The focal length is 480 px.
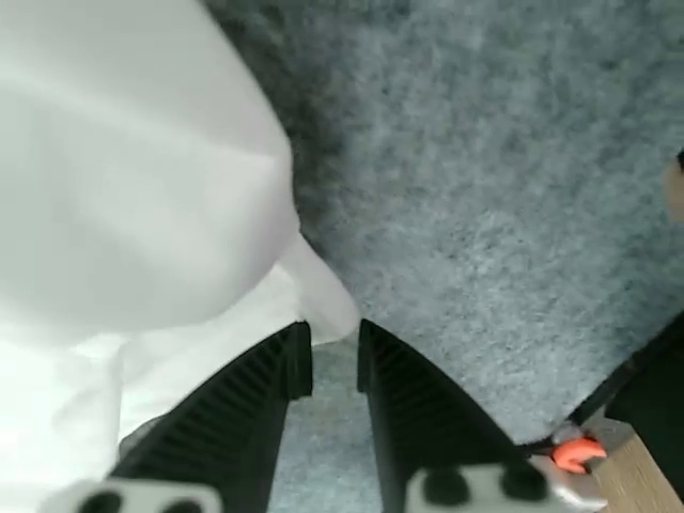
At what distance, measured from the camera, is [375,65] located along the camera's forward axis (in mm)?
86

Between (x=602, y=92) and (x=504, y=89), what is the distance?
0.065 ft

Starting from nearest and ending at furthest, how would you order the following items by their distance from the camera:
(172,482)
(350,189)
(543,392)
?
1. (172,482)
2. (350,189)
3. (543,392)

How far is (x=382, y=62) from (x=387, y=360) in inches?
2.50

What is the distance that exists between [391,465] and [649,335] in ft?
0.45

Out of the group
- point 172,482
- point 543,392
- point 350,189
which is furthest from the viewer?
point 543,392

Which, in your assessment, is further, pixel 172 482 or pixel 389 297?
pixel 389 297

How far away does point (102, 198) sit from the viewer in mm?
100

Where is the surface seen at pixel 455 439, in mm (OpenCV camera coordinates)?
(22, 33, 87)

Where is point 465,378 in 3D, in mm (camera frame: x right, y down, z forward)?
(49, 46, 179)

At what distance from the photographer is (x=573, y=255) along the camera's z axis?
134 mm

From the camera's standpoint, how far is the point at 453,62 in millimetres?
87

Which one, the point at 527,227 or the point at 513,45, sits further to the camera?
the point at 527,227

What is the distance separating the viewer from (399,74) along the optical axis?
0.09 metres

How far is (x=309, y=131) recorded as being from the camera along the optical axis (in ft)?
0.31

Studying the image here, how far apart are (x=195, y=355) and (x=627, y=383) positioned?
14.5 cm

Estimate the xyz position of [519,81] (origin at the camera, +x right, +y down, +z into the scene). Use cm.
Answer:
(3.5, -3.2, 9.1)

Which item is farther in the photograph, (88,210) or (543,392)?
(543,392)

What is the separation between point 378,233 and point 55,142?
7.1 centimetres

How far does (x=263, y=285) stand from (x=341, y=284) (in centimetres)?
2.1

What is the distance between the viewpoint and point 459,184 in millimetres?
110

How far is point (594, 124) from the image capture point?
10.1cm

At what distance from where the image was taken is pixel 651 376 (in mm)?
161
